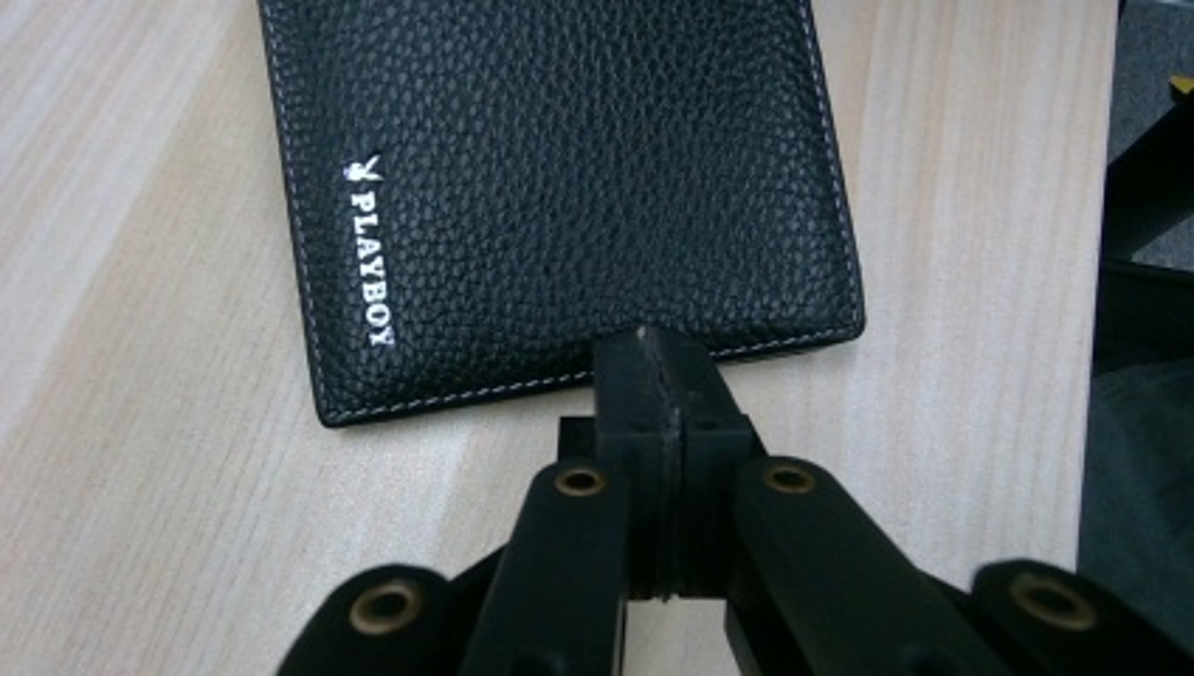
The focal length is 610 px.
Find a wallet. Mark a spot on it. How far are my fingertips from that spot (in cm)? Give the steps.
Where the fingertips would meet: pixel (649, 379), depth ≈ 11.4 cm
Wallet: pixel (561, 167), depth ≈ 12.2 cm
Ahead = object depth − fingertip depth = 12.2 − 11.4 = 0.8 cm
Right of the fingertips ≈ -1.7 cm
Down from the fingertips ≈ -4.2 cm
Straight-line distance = √(ahead² + right² + down²) = √(0.8² + (-1.7)² + (-4.2)²) = 4.6 cm
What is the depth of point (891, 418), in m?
0.12
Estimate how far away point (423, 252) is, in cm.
11.8
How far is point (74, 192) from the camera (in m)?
0.13
